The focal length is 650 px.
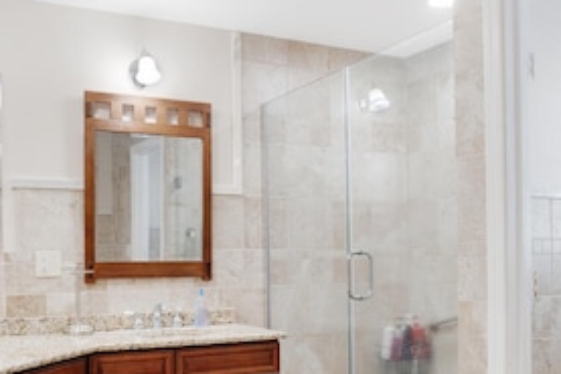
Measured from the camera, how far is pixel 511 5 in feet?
7.49

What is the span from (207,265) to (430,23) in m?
1.72

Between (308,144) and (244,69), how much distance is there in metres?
0.57

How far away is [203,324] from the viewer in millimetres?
3219

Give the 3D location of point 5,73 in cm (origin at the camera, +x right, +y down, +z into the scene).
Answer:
(-126, -51, 298)

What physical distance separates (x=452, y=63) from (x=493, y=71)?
27 centimetres

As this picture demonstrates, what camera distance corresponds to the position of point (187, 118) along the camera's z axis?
3389mm

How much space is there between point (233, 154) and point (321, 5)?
848 mm

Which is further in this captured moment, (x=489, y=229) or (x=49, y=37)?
(x=49, y=37)

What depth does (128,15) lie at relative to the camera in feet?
10.9

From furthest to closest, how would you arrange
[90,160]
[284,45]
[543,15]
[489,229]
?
[284,45]
[90,160]
[543,15]
[489,229]

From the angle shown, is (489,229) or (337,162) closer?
(489,229)

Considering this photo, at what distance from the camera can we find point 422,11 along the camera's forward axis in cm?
344

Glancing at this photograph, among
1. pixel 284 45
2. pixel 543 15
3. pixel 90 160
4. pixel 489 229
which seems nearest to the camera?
pixel 489 229

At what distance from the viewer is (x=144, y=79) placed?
10.6ft

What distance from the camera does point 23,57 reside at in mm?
3045

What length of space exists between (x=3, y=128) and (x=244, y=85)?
129 cm

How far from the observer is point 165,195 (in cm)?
328

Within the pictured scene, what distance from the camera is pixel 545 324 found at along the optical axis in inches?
93.7

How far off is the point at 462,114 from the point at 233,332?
4.57 feet

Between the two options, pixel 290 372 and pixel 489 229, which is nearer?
pixel 489 229

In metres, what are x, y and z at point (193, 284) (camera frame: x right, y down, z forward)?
(-0.46, 0.51, 3.34)

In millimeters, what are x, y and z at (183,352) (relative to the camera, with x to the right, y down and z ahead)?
(-416, 708, 2688)
